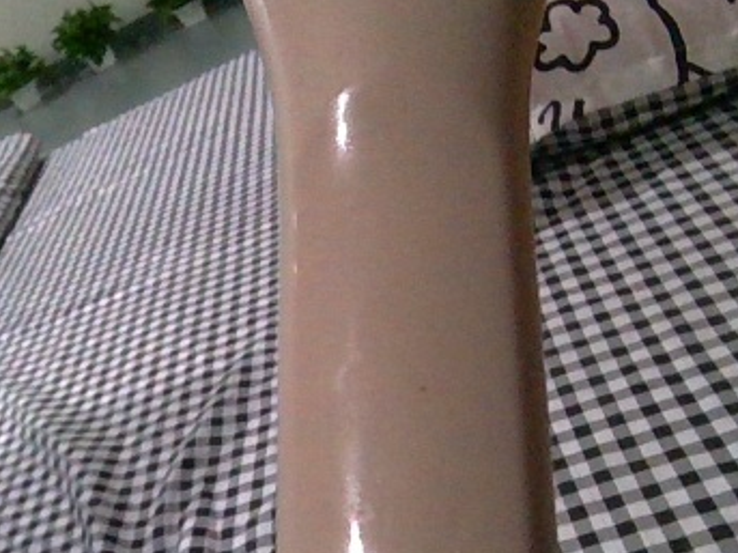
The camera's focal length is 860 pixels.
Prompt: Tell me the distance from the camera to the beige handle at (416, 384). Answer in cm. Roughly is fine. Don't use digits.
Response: seven centimetres

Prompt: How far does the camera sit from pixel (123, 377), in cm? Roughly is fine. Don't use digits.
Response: eighty-four centimetres

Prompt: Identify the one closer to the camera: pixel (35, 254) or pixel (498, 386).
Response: pixel (498, 386)

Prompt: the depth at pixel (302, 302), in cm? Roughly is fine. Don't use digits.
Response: eight centimetres

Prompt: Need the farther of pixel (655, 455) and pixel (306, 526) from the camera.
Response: pixel (655, 455)

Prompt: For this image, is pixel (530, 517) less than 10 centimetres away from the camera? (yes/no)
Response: yes

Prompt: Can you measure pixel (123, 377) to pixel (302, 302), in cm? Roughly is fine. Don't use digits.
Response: eighty-one centimetres

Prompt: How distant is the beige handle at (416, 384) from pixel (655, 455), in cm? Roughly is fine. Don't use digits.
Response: forty-eight centimetres

